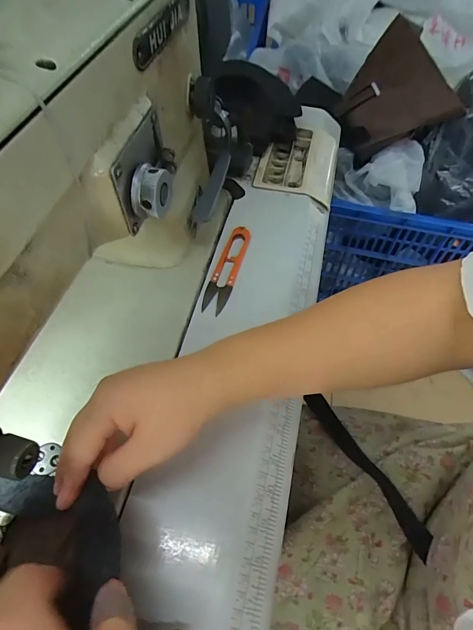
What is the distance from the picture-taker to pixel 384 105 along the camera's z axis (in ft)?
2.06

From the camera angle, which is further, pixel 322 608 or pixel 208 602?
pixel 322 608

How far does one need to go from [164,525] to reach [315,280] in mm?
285

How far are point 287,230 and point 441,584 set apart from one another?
0.36 m

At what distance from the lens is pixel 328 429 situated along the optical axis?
459 millimetres

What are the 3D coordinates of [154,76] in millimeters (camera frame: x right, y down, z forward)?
(-61, -180, 279)

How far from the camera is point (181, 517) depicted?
28.3cm

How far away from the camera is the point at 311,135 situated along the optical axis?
1.732 ft

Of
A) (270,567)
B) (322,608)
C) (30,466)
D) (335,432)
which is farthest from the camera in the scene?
(335,432)

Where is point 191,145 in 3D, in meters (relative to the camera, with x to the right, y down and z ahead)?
(-0.048, -0.178, 0.389)

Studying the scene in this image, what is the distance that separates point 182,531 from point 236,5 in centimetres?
155.2

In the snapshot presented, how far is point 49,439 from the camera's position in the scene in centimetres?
31.0

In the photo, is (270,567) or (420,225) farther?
(420,225)

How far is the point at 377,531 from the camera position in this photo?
388 mm

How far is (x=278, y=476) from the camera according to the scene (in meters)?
0.31

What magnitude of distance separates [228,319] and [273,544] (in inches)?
7.85

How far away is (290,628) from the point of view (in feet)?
1.24

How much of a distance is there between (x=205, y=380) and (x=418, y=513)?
297mm

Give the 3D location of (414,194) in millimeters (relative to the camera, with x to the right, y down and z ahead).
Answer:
(313, -212, 652)

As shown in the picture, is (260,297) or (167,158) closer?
(167,158)

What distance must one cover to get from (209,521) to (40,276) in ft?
0.70

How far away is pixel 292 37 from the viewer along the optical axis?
1.20 m

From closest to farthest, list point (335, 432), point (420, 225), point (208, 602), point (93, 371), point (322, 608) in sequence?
point (208, 602) → point (93, 371) → point (322, 608) → point (335, 432) → point (420, 225)
